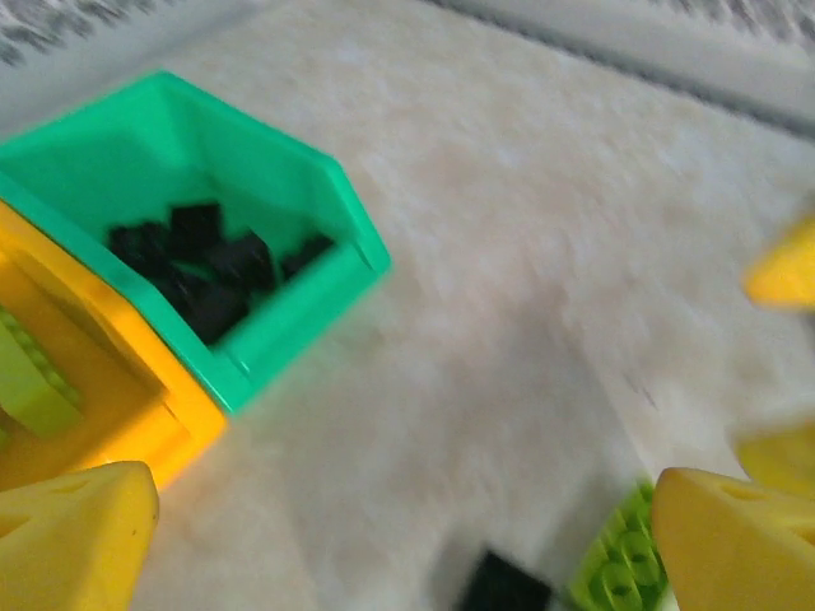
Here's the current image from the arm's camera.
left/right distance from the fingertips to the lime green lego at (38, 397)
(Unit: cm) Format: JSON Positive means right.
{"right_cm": -16}
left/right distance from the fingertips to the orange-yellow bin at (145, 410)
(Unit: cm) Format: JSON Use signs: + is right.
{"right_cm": -11}
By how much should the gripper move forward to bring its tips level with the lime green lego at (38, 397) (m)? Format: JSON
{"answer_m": 0.11}
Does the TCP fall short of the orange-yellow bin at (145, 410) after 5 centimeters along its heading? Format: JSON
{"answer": true}
